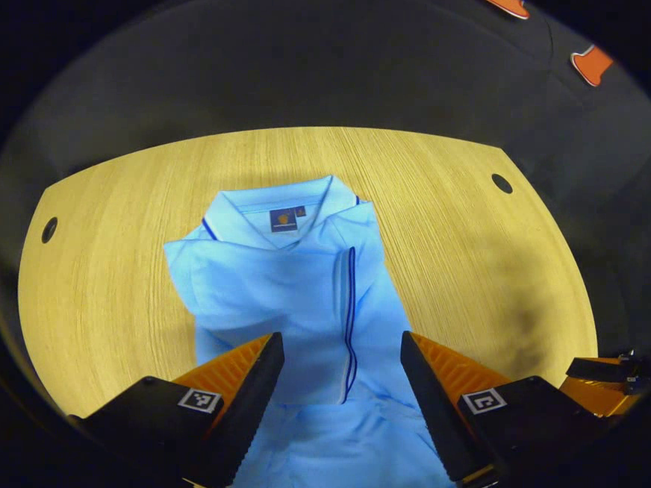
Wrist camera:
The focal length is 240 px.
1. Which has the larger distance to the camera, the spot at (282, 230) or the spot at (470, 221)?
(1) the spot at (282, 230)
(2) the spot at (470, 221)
2
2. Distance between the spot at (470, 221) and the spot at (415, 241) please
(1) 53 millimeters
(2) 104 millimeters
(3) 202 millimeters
2
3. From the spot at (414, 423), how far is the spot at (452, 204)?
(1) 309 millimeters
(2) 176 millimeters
1
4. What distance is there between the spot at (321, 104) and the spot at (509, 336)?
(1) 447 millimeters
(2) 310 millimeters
1
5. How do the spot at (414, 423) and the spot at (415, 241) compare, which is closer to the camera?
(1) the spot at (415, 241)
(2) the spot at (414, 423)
2
